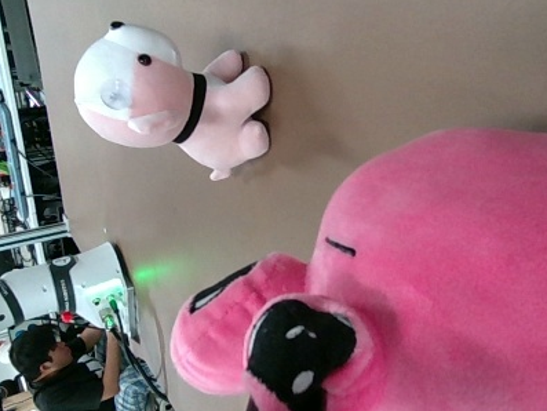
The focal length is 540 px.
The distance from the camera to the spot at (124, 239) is 122 cm.
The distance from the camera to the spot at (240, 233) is 68 cm.
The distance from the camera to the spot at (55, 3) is 131 cm.
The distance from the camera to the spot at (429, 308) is 17 cm.
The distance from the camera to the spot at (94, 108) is 49 cm.
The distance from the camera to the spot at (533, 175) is 18 cm.
